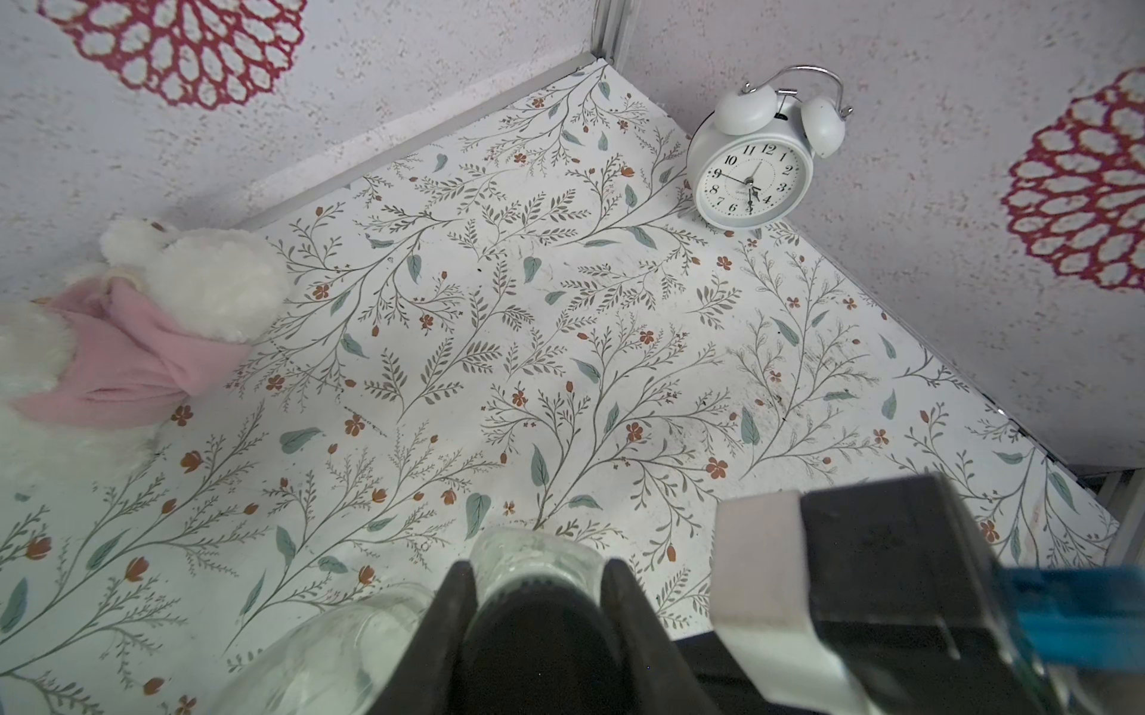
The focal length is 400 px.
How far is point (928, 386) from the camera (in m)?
0.384
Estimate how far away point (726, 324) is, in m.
0.391
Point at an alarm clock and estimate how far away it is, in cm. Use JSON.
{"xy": [761, 140], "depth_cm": 34.4}
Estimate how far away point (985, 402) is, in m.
0.381
